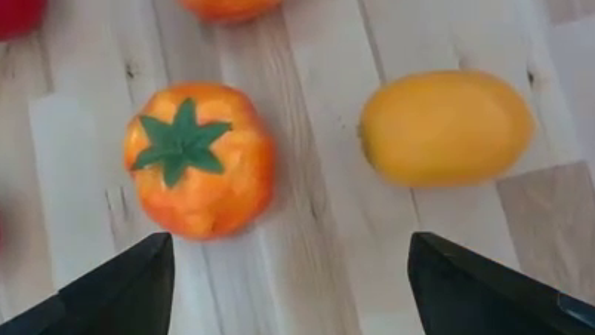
If the orange tomato at column 200, row 159 rolls and bumps the yellow-orange lemon, does the yellow-orange lemon get pushed right or left as the camera sees it?
Answer:
Right
To make the yellow-orange lemon bump the orange tomato at column 200, row 159 by a sideways shove, should the shove go leftward or rightward, as the camera sees it?
Answer:
Leftward
